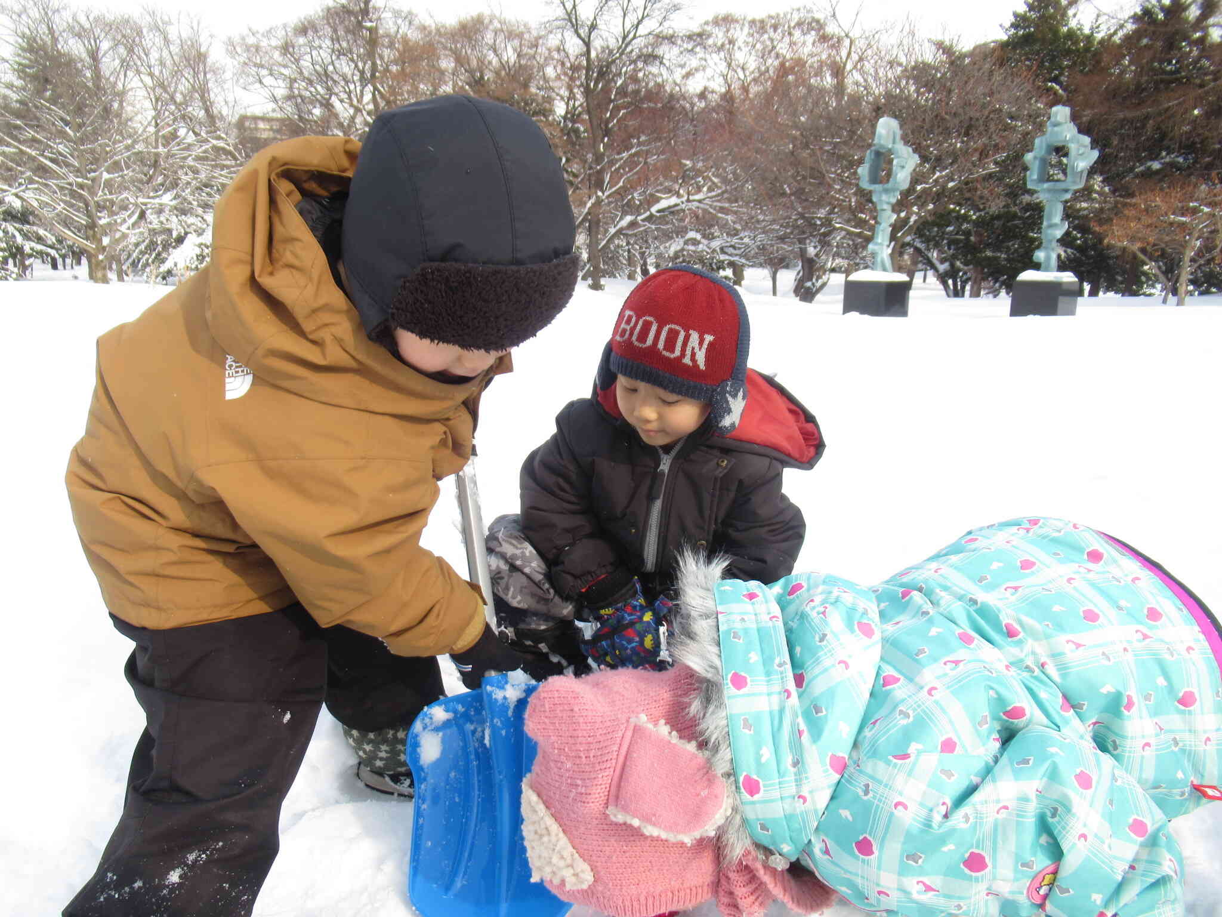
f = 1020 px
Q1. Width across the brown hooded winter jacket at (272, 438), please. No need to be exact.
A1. roughly 413mm

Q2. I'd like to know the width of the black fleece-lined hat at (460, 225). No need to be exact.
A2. roughly 216mm

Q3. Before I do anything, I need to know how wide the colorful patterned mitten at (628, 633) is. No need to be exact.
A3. roughly 89mm

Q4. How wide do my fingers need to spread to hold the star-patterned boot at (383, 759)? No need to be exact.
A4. roughly 70mm

